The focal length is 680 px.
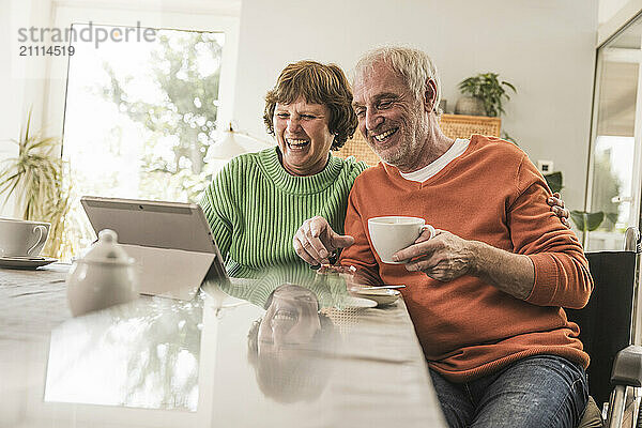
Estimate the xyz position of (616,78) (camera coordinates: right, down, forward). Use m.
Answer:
(1.83, -0.84, 4.25)

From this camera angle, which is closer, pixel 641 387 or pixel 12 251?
pixel 641 387

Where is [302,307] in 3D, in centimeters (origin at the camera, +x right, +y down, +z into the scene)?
(-3, 13, 93)

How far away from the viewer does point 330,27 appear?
4648 mm

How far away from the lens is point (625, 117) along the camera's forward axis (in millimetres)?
4035

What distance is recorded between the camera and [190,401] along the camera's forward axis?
18.3 inches

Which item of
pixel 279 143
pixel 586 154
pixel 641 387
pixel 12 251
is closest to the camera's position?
pixel 641 387

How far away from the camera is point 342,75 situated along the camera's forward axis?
72.2 inches

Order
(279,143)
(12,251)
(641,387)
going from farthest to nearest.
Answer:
1. (279,143)
2. (12,251)
3. (641,387)

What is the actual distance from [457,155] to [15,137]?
3981 mm

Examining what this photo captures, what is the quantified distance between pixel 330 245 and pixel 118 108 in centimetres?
382

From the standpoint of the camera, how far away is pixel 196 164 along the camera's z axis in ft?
16.1

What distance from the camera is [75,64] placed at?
4.95 meters

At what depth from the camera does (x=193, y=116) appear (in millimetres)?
4914

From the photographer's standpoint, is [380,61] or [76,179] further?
[76,179]

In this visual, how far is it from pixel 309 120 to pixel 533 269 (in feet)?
2.48

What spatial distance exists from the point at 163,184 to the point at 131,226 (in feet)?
12.2

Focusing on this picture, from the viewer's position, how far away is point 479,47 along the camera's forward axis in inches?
181

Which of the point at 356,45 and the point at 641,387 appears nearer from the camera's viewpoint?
the point at 641,387

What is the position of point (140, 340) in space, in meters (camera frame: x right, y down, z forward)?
(-0.17, 0.12, 0.66)

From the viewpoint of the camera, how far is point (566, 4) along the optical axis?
4625 mm

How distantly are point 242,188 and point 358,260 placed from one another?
399 millimetres

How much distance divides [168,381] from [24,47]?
4.89m
